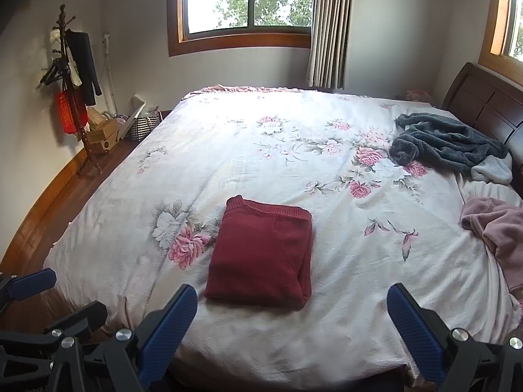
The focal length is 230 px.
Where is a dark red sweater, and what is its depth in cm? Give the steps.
Pixel: (261, 254)
Endpoints: (215, 245), (310, 264)
Size in the image = sqrt((310 - 215)^2 + (264 - 245)^2) = 97 px
Physical size: about 23.9 cm
Distance = focal length * physical size / size in the image = 230 * 23.9 / 97 = 56.7 cm
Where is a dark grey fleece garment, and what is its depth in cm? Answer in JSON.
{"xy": [447, 147], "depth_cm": 85.6}
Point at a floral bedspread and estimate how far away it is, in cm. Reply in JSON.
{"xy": [230, 156], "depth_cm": 88.5}
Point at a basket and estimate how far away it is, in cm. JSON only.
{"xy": [141, 124], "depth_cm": 176.5}
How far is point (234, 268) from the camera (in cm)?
51.1
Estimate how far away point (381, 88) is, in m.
1.776
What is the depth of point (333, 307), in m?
0.486
